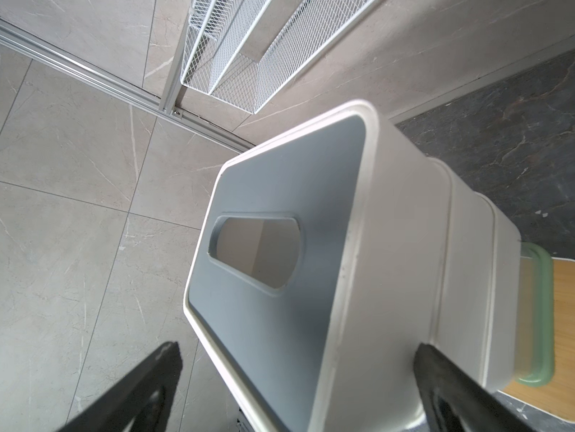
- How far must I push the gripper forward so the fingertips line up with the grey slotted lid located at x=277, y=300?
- 2.5 centimeters
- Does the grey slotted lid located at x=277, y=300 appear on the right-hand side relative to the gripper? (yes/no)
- No
